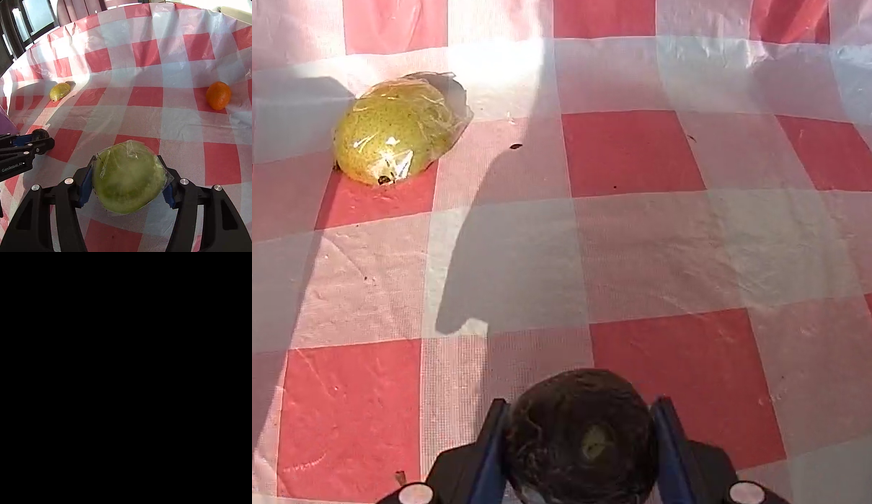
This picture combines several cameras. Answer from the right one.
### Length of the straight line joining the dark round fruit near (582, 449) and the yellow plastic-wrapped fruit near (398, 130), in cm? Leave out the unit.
14.9

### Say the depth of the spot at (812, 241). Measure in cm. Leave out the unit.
16.5

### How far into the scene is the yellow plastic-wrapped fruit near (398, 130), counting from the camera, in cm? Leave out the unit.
17.8

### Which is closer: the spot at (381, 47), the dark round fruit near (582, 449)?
dark round fruit near (582, 449)

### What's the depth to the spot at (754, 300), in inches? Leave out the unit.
5.9

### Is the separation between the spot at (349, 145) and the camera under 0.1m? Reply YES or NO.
NO.

